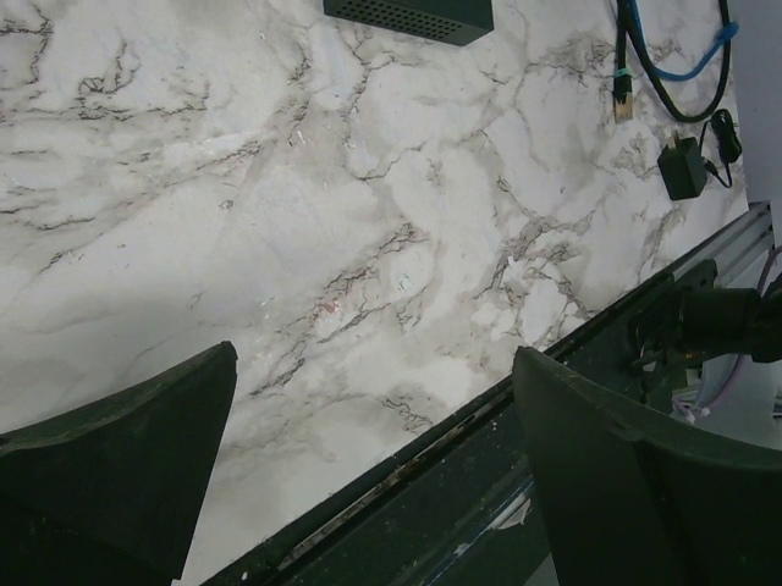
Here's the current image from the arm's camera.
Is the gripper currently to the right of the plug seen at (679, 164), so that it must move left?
no

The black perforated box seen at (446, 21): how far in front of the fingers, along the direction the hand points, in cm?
That'd be 19.9 cm.

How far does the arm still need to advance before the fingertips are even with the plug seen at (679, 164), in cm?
About 30.4 cm.

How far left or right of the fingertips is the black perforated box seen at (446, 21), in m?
Probably 0.035 m right.

